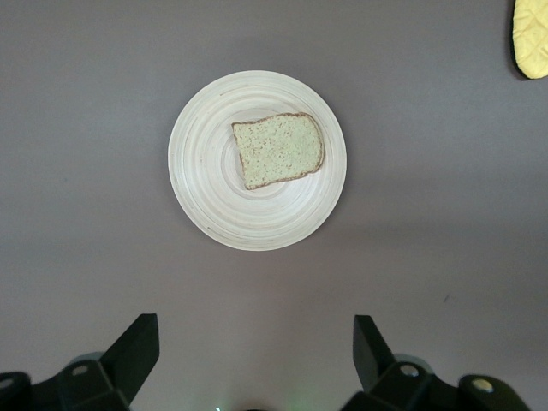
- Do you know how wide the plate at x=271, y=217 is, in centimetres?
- Approximately 30.4 centimetres.
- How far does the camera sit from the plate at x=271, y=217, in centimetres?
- About 60.1 centimetres.
